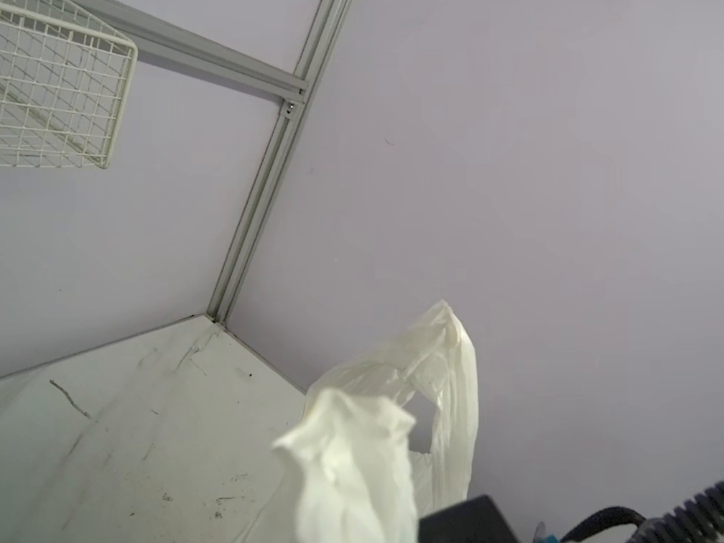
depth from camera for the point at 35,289 about 56.2 cm
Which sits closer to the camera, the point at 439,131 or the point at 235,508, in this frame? the point at 235,508
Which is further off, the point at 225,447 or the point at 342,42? the point at 342,42
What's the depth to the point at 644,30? about 57.8 cm
